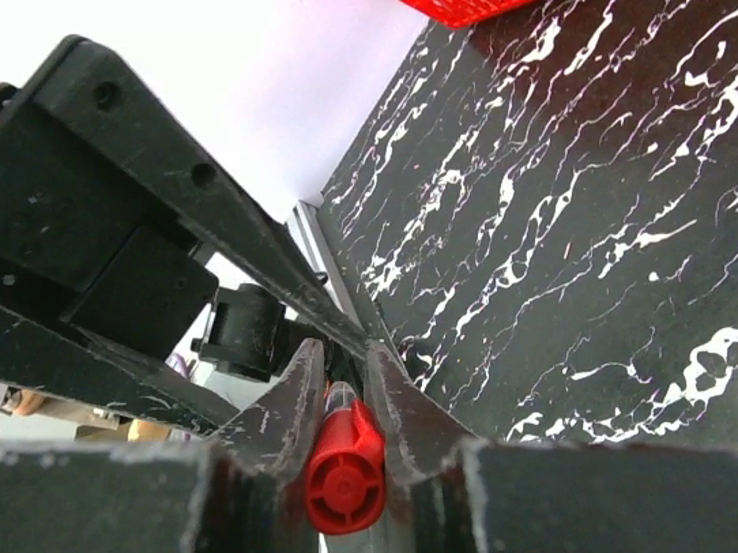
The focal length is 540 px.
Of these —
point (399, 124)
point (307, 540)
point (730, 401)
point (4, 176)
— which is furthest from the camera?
point (399, 124)

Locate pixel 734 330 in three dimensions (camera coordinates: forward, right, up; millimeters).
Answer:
(277, 189, -28)

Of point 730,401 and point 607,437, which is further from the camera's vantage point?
point 607,437

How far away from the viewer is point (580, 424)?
1.076 ft

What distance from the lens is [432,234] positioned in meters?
0.51

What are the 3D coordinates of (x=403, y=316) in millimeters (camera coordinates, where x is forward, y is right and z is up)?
(509, 33, -38)

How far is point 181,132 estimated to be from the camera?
0.483 ft

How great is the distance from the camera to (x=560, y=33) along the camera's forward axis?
0.46m

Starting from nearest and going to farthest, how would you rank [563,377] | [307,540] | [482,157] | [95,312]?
1. [307,540]
2. [95,312]
3. [563,377]
4. [482,157]

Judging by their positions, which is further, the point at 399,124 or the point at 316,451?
the point at 399,124

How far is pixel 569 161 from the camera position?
1.329 ft

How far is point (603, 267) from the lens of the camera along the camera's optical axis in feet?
1.16

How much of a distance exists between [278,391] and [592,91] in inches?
15.56

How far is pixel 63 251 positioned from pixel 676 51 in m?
0.39

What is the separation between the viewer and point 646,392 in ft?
0.99

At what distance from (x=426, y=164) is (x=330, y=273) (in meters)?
0.17

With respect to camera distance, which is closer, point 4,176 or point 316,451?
point 316,451

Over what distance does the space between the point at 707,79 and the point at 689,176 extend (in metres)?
0.07

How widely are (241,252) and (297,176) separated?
2.067 ft

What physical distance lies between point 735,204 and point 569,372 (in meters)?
0.13

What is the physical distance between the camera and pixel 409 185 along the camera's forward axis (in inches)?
22.75

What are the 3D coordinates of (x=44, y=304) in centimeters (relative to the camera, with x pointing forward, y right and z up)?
(16.2, -10.1, -0.9)

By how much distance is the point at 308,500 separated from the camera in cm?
7.6
